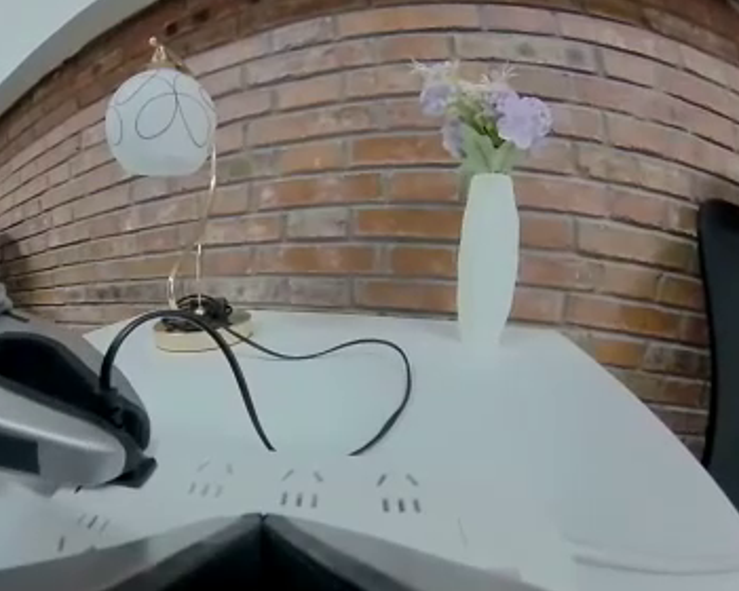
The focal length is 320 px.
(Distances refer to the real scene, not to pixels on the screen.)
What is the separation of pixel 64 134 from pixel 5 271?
0.653m

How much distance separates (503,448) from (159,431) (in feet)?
0.852

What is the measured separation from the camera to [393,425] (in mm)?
236

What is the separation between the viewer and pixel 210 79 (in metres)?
0.544

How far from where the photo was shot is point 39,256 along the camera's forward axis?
0.672 meters

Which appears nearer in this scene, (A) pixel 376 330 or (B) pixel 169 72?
(B) pixel 169 72

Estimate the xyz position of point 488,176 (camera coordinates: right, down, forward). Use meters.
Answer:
(0.147, -0.144, 0.401)

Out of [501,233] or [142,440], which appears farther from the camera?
[501,233]

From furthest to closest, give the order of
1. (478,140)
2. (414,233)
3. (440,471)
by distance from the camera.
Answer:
(414,233) → (478,140) → (440,471)

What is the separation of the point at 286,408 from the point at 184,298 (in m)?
0.296

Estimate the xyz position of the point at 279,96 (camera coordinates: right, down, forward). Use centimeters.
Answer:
(-13.8, -36.8, 54.0)

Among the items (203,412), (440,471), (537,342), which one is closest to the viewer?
(440,471)

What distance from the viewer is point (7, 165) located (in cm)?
62.8

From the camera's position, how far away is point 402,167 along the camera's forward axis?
1.774 ft

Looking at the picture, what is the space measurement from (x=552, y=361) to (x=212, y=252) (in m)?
0.607

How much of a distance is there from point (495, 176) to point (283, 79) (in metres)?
0.403

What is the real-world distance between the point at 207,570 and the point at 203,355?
344mm

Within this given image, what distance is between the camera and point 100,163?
0.597 metres

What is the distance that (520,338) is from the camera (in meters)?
0.482

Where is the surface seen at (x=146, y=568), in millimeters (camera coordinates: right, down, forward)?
(-46, 62, 43)

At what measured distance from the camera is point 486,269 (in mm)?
413

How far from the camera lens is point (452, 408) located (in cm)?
27.0
